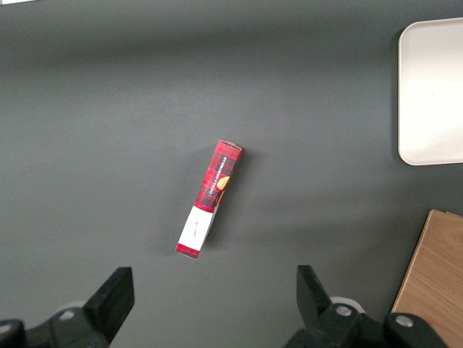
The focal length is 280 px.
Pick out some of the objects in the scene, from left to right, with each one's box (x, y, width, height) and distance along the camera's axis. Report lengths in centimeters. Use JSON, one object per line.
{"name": "red plaid cookie box", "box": [176, 141, 66, 118], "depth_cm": 47.5}
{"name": "white tray", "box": [399, 18, 64, 147], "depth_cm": 51.8}

